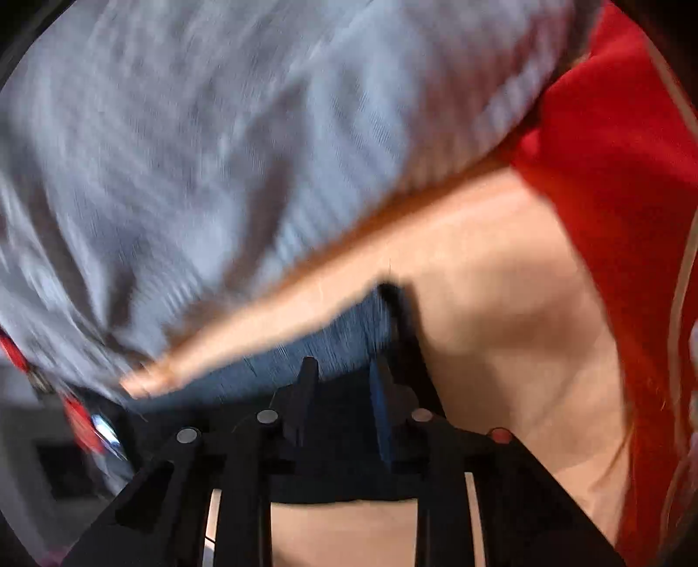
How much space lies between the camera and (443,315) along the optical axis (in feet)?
0.53

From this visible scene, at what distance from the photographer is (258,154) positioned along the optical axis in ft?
0.40

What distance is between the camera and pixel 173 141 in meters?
0.10

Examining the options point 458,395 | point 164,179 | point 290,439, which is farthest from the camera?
point 458,395

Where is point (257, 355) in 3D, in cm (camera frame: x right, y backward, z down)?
(-8.3, -24.3, 5.7)

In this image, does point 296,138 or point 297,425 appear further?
point 296,138

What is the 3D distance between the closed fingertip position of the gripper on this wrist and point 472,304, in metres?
0.09

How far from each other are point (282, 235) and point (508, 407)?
178 millimetres

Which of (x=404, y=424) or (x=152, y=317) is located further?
(x=152, y=317)

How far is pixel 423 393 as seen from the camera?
0.510 ft

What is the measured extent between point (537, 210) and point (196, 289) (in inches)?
10.20

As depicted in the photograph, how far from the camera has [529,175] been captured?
134 mm

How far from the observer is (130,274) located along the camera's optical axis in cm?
17.2

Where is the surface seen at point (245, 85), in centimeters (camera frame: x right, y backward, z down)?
(-4.5, -8.8, -9.6)

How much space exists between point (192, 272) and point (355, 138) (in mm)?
152

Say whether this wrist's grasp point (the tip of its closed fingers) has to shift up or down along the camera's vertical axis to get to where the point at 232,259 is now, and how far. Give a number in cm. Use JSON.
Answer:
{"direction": "up", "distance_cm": 6.2}

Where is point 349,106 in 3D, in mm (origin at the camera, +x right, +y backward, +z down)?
(2, -104, -90)

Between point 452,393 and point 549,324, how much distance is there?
0.07 metres

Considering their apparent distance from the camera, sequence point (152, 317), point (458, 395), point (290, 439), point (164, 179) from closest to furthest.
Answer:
point (290, 439) → point (164, 179) → point (458, 395) → point (152, 317)

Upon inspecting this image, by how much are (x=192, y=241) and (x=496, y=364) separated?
0.21 metres

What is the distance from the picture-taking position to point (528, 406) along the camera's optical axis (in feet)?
0.39

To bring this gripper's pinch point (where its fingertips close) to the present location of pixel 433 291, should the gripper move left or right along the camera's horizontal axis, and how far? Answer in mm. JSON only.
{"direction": "right", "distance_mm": 57}

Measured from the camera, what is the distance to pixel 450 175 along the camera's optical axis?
0.530 ft

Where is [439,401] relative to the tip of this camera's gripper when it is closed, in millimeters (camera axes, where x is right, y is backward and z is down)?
(59, -23, 30)

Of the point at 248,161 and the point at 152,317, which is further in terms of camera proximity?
the point at 152,317

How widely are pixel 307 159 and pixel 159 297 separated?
0.602 ft

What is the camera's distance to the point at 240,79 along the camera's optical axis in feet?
0.28
